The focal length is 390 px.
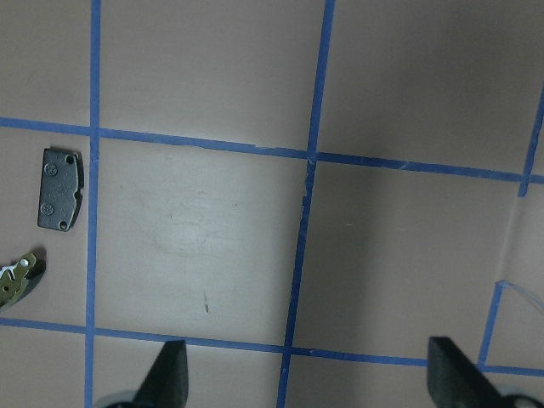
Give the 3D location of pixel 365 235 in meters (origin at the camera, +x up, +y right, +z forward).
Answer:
(-0.035, 0.105, 0.456)

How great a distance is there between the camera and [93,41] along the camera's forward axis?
413 millimetres

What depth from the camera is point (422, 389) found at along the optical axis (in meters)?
0.496

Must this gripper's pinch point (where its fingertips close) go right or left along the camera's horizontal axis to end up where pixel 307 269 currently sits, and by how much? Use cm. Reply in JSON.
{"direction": "right", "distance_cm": 2.6}

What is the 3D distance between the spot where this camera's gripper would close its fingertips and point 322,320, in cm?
33.0

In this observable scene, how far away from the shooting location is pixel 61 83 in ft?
1.383

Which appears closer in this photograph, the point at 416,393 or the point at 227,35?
the point at 227,35

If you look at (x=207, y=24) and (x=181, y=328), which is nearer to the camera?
(x=207, y=24)

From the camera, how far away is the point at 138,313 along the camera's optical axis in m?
0.474

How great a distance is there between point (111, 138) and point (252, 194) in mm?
165

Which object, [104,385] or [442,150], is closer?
[442,150]

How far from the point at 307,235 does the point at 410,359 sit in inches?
8.11

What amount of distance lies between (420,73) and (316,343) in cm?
33.3

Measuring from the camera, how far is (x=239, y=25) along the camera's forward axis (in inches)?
16.15

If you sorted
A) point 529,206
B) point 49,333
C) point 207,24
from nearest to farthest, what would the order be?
point 207,24 → point 529,206 → point 49,333

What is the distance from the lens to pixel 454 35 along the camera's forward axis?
16.24 inches

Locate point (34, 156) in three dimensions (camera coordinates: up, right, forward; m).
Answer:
(0.054, -0.266, 0.437)

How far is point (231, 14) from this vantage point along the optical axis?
0.408 m

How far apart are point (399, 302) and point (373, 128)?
20.8cm

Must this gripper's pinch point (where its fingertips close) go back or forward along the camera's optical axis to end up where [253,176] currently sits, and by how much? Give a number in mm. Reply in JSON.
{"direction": "forward", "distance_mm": 282}

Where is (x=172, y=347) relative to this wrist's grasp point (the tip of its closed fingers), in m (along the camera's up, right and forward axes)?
(0.008, -0.048, -0.022)

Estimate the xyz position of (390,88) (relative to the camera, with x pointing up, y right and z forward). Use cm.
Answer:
(12.5, 12.5, 42.3)

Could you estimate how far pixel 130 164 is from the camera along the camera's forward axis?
0.439 meters

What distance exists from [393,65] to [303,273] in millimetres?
250

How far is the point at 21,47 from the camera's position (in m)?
0.414

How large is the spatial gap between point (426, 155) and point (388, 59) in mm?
112

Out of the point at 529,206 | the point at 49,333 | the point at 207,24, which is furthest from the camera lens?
the point at 49,333
